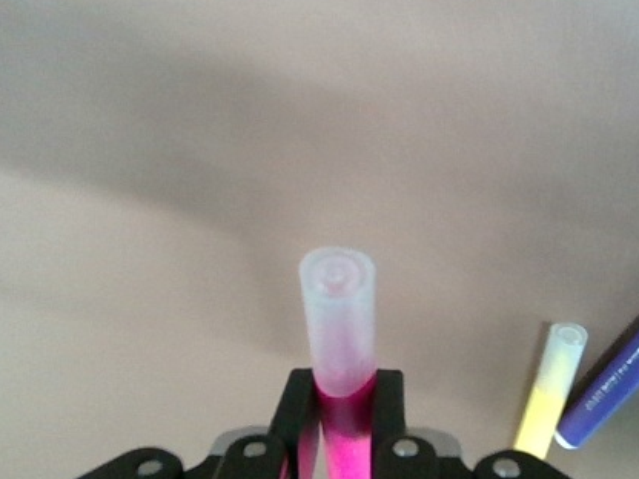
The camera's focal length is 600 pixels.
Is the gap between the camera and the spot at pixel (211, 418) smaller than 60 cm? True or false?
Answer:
True.
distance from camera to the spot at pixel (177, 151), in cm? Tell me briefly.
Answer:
The spot at pixel (177, 151) lies at roughly 22.2 cm from the camera.
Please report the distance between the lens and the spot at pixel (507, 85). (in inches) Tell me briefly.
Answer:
The spot at pixel (507, 85) has a depth from the camera of 7.4 in.
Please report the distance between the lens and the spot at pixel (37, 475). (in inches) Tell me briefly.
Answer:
The camera is separated from the spot at pixel (37, 475) by 14.2 in.
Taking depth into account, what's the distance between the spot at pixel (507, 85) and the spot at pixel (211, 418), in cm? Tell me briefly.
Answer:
From the spot at pixel (507, 85) to the spot at pixel (211, 418) it is 21.9 cm.
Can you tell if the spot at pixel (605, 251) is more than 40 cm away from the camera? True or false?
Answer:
False.
